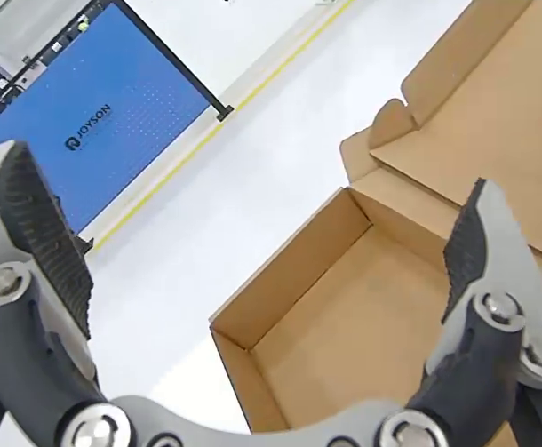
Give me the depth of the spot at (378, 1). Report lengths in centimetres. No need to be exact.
256 centimetres

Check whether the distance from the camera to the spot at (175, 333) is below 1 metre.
nope

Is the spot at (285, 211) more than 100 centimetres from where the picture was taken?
yep

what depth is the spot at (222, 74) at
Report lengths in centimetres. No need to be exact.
294 centimetres

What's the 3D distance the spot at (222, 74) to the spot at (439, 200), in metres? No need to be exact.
2.81 metres

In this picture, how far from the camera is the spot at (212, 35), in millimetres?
2785 millimetres

